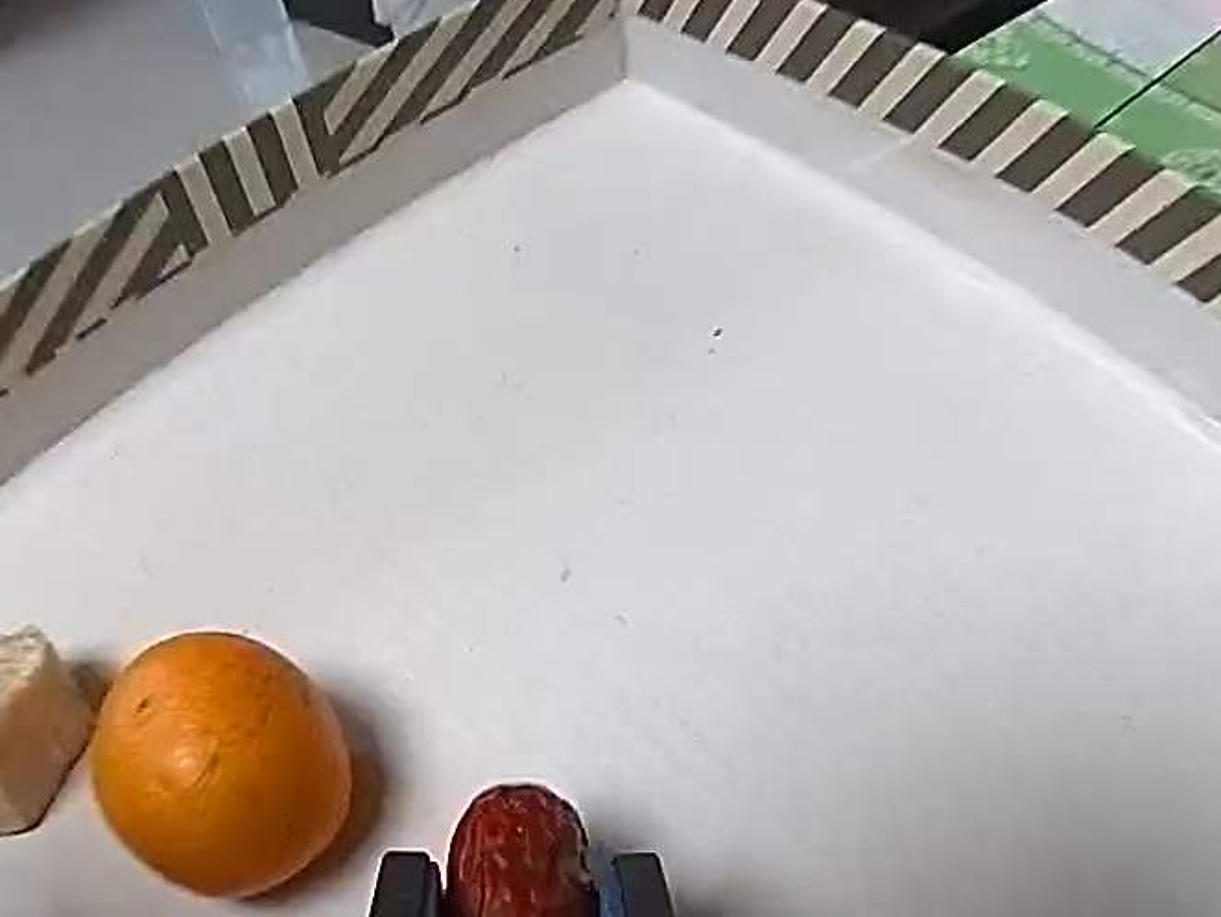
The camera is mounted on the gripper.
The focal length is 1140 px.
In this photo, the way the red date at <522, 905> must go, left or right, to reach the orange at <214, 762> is left.
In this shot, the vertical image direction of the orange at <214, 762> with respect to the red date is up.
